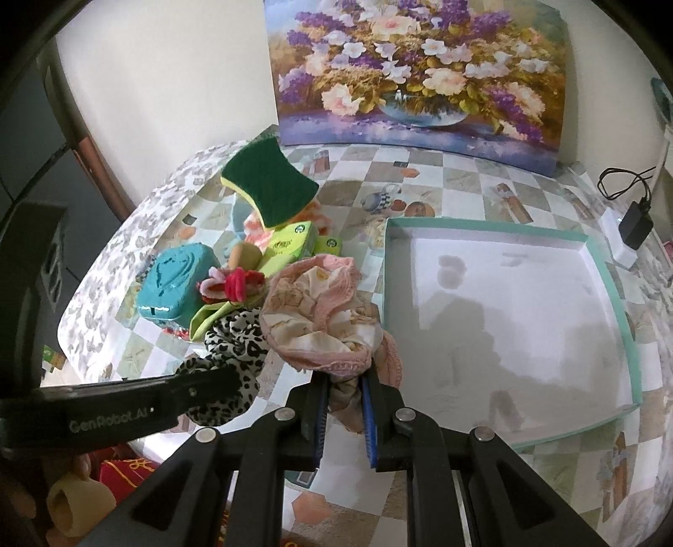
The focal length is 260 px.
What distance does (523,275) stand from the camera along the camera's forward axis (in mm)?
234

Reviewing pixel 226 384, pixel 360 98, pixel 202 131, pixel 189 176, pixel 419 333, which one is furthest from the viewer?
pixel 202 131

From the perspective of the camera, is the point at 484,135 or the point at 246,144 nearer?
the point at 484,135

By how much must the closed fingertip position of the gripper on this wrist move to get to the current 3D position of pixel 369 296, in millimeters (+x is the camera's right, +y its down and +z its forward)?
(27, -36, 126)

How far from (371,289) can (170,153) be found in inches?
37.87

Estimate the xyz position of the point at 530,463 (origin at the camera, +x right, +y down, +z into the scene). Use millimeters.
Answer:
(160, 141, 139)

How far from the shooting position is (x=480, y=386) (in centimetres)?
18.6

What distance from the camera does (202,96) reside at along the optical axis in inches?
19.52

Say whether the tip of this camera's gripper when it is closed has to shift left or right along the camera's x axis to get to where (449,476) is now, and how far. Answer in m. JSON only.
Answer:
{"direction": "right", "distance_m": 0.026}

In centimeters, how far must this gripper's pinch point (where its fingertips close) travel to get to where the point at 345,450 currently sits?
9.7

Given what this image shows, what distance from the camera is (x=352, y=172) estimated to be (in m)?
0.387

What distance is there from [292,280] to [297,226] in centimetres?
13.1

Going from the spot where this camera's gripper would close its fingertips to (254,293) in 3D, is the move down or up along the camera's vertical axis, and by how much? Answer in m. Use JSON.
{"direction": "up", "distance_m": 0.039}

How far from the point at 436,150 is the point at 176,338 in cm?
52.0

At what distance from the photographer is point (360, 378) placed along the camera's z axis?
0.341 feet

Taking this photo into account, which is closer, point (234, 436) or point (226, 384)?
point (234, 436)

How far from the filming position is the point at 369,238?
0.979 ft

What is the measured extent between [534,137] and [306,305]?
51.0 cm

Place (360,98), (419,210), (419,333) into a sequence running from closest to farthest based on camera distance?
(419,333)
(419,210)
(360,98)

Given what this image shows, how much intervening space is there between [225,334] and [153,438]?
0.584 ft

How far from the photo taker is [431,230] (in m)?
0.271

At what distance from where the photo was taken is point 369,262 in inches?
11.00

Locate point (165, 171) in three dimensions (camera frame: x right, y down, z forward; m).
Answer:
(-0.718, -0.512, 0.784)

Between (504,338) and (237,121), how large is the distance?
773 millimetres

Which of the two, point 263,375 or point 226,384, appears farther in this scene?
point 263,375

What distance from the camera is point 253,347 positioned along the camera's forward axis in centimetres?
15.5

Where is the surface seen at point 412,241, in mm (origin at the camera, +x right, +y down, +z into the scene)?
(82, -62, 281)
